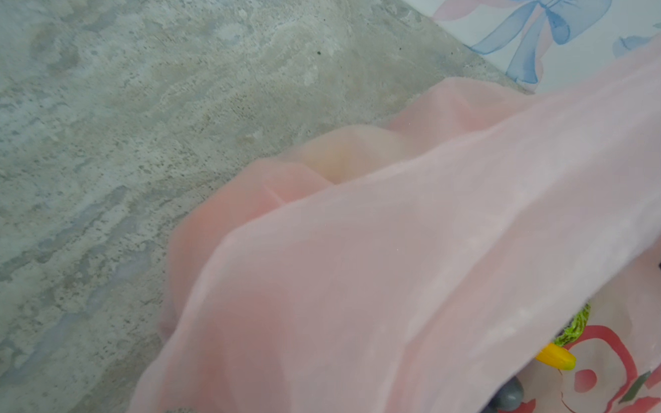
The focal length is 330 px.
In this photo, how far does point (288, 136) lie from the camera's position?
0.731 feet

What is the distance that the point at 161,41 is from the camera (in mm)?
205

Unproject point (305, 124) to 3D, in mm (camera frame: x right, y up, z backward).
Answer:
(-16, 51, -234)

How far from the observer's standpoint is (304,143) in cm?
22.6

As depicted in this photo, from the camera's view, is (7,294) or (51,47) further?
(51,47)

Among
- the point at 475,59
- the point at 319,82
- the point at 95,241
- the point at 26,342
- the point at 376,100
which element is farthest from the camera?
the point at 475,59

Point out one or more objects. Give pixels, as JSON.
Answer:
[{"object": "pink film", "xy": [396, 272]}]

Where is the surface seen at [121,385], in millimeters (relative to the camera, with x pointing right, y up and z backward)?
(-84, -68, -134)

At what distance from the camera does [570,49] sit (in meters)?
0.43

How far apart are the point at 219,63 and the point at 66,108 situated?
0.08 meters

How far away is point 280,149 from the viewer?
21.5cm

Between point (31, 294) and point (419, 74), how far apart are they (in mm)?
314

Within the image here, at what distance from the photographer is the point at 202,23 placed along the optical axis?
224 mm

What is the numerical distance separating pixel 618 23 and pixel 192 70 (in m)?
0.49

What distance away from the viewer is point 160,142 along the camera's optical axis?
18.1 centimetres

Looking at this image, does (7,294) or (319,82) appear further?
(319,82)

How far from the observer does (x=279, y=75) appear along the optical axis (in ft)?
0.78

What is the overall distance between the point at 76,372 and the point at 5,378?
20 millimetres
